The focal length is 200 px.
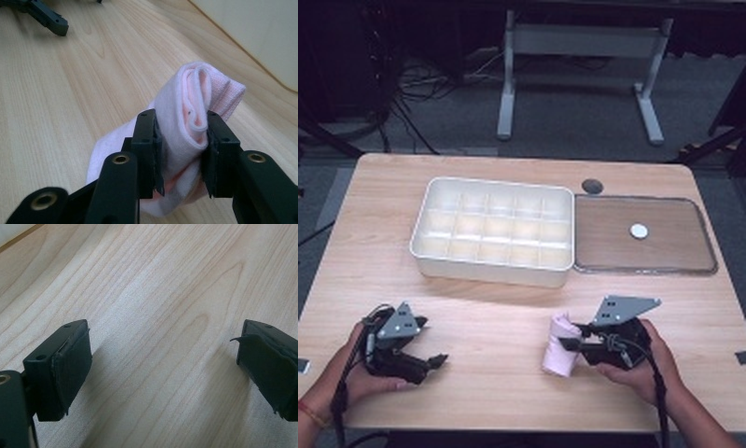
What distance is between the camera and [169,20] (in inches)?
9.49

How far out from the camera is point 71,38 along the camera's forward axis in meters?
0.243

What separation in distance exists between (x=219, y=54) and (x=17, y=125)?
200 mm

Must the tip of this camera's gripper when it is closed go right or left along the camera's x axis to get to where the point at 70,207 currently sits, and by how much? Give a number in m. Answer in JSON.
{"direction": "left", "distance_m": 0.037}

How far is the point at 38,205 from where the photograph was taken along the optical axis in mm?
56

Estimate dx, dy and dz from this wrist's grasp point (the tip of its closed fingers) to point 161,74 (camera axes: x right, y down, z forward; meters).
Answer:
(-0.003, -0.043, 0.084)

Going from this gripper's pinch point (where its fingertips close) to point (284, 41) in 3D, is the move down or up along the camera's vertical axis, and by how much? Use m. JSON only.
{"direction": "up", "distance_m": 0.060}

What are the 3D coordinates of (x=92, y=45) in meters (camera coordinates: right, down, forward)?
(-0.063, -0.075, 0.232)

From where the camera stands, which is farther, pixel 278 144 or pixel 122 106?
pixel 122 106

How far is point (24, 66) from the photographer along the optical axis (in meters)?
0.225

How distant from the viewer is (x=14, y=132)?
0.179m

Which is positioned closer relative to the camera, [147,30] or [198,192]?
[198,192]

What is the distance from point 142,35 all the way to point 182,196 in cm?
19.1

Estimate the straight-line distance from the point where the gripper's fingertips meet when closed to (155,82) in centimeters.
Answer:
8.6

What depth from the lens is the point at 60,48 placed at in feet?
0.772

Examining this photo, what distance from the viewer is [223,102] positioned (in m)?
0.097

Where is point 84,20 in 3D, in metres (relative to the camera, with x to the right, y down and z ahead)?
(-0.082, -0.117, 0.263)

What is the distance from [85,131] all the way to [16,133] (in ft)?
0.199

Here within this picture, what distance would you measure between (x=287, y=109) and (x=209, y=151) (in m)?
0.123

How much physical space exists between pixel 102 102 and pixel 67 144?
4.6 cm

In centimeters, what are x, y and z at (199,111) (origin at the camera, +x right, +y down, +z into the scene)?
(2.0, 0.0, 8.0)

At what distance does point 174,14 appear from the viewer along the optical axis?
246mm

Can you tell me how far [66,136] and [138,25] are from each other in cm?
15.3

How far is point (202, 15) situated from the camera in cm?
23.9

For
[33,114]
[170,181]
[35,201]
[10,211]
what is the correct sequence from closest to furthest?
[35,201] < [170,181] < [10,211] < [33,114]

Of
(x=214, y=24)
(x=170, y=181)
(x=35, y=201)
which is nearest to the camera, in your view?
(x=35, y=201)

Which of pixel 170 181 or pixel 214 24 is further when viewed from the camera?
pixel 214 24
